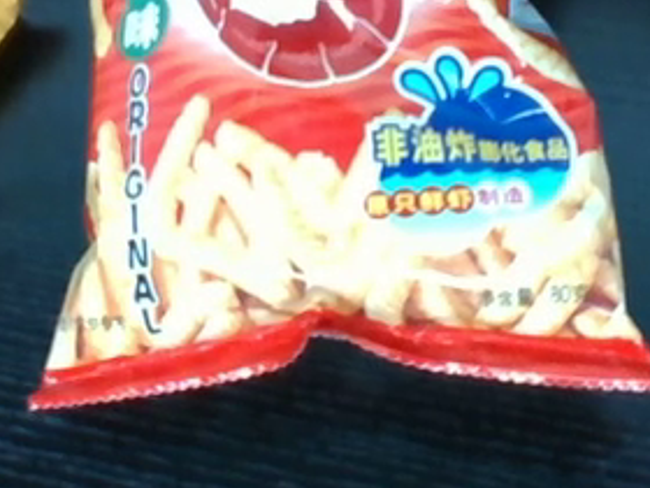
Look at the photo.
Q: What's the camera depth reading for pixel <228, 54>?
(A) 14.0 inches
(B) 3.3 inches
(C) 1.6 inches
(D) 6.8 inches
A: (A) 14.0 inches
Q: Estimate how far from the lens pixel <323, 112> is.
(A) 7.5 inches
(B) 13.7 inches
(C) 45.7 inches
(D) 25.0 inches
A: (B) 13.7 inches
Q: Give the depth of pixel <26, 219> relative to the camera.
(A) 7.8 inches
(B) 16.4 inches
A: (B) 16.4 inches
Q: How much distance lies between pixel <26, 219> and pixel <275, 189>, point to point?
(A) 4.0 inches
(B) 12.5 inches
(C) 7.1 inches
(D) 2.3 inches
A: (A) 4.0 inches
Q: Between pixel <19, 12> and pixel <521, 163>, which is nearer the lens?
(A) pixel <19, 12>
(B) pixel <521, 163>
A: (B) pixel <521, 163>
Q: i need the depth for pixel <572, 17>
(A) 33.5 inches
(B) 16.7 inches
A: (B) 16.7 inches
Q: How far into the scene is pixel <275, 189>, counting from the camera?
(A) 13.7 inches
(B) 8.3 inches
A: (A) 13.7 inches
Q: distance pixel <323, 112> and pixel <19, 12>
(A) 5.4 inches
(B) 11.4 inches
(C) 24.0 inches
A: (A) 5.4 inches
